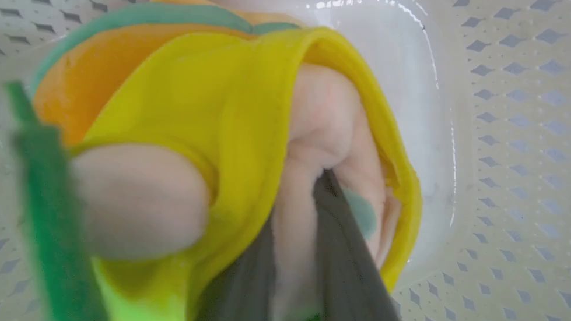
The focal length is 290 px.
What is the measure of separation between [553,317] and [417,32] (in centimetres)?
14.7

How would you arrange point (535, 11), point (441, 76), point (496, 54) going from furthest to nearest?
point (441, 76)
point (496, 54)
point (535, 11)

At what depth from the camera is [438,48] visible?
0.142 m

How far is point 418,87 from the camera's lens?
152 millimetres

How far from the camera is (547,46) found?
104 millimetres

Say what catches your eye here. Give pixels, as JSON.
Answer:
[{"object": "plush toy", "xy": [224, 104]}]

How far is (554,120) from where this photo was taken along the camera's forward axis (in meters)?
0.111

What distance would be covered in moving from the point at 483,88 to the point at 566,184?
5.7cm

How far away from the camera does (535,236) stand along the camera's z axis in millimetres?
130

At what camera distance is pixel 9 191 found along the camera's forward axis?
0.492ft

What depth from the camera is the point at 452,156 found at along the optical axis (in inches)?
6.37

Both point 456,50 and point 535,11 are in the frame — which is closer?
point 535,11

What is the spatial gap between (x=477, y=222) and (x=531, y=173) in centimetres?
4.5

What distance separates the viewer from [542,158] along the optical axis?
12.0cm

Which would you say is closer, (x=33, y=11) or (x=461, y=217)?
(x=33, y=11)

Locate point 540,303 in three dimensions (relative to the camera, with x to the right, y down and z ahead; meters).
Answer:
(0.116, 0.066, 0.124)

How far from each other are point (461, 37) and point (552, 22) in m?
0.040

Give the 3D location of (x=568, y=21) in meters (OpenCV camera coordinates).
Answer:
(0.106, -0.052, 0.092)
